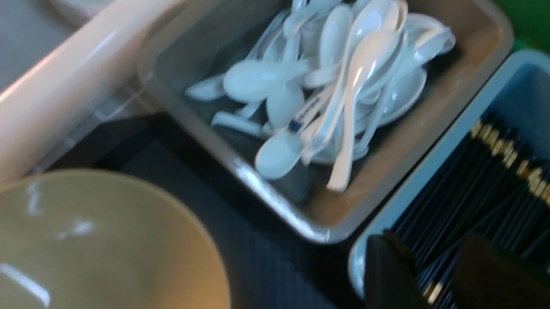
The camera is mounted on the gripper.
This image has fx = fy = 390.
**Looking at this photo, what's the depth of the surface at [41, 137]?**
33.2 cm

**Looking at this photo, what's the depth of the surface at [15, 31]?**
39.6 cm

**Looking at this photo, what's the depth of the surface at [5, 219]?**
31.8 cm

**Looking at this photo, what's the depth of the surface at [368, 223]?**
33.6 cm

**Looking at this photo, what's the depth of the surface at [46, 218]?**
33.4 cm

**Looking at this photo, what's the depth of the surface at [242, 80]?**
37.5 cm

